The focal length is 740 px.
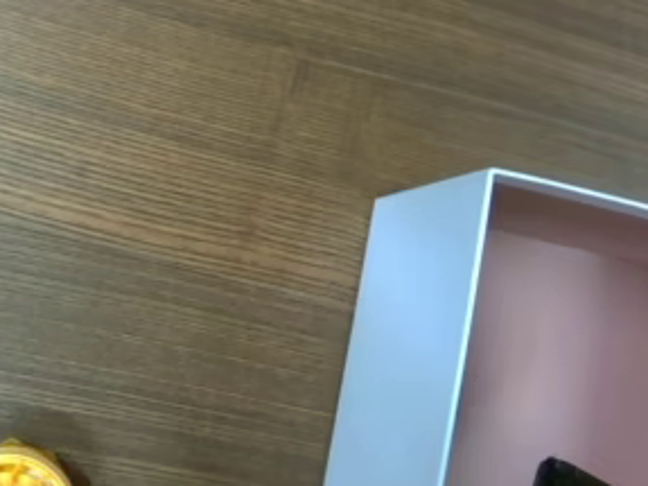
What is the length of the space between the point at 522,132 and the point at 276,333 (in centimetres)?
15.0

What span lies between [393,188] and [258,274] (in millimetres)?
73

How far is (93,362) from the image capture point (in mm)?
290

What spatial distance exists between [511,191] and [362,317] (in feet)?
0.28

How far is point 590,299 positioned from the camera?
0.37 m

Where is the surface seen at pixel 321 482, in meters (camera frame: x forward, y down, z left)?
(0.320, 0.102, 0.002)

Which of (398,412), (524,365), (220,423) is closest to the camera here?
(398,412)

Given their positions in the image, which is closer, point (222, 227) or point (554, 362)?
point (222, 227)

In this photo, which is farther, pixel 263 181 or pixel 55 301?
pixel 263 181

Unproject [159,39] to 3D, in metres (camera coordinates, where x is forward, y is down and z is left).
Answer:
(0.308, -0.088, 0.071)

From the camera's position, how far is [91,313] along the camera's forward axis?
0.29 m

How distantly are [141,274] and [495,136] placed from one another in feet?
0.57

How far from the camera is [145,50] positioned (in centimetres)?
30.5

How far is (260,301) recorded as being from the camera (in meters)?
0.32

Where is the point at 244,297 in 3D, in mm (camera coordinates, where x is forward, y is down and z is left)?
(313, 23, 34)

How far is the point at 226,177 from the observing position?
0.31 m

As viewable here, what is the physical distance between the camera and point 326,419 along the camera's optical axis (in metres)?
0.32

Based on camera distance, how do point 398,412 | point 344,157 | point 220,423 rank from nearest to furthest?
1. point 398,412
2. point 220,423
3. point 344,157

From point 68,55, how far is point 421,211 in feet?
0.51

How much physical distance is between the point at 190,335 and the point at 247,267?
0.04m

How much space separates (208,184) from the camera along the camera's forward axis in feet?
1.02

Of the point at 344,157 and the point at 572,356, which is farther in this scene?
the point at 572,356

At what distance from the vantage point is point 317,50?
13.05 inches
